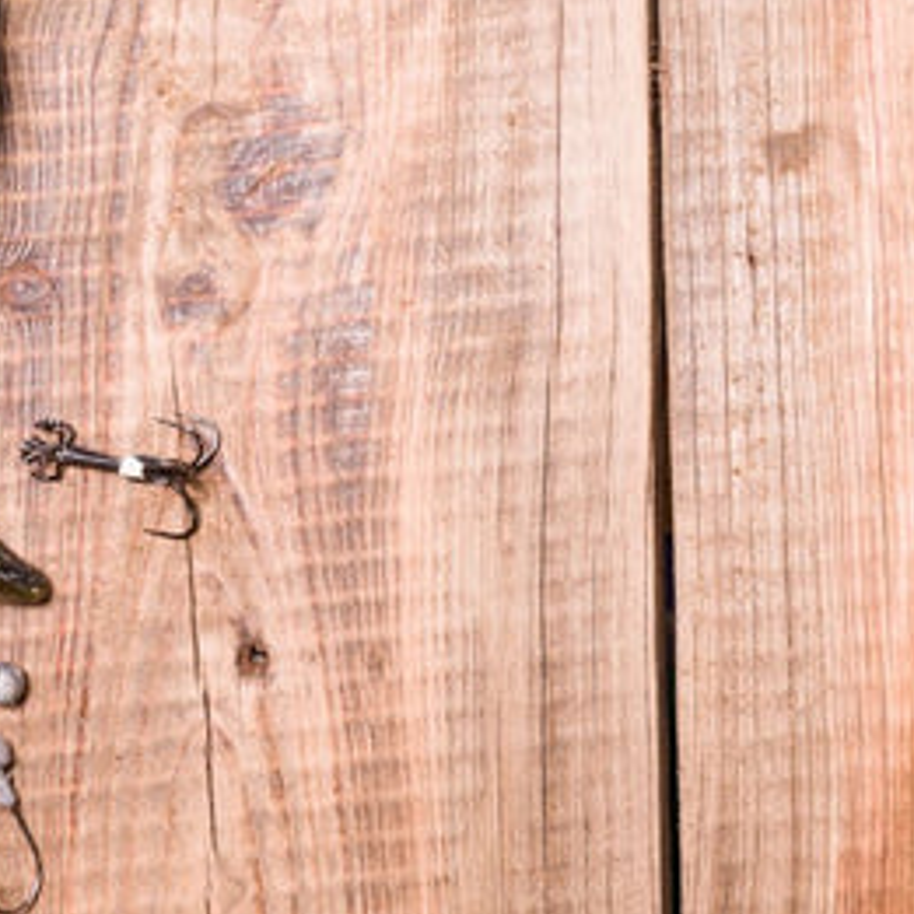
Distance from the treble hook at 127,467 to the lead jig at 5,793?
~3.2 inches
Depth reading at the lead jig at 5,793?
~22.5 inches
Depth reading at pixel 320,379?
~22.9 inches
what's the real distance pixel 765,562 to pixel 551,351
~2.8 inches
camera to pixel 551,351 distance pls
~22.9 inches
